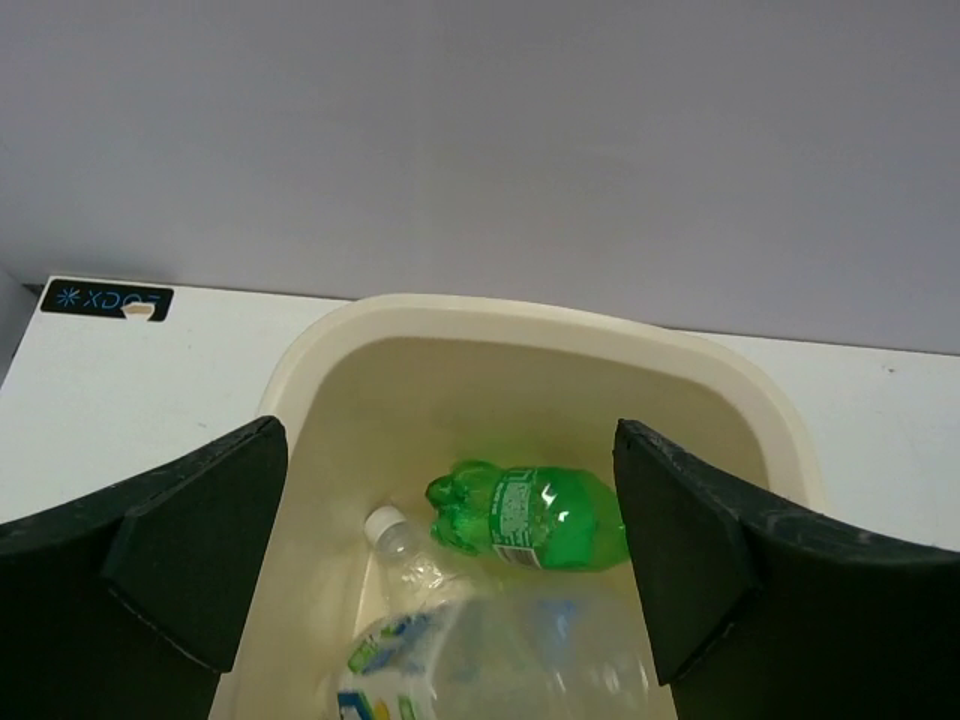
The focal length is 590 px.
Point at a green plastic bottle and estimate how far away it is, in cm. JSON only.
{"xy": [551, 518], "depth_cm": 31.1}
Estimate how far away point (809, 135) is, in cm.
33.7
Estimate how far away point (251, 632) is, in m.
0.205
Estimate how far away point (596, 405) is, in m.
0.267
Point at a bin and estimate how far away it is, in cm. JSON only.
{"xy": [401, 386], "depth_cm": 26.3}
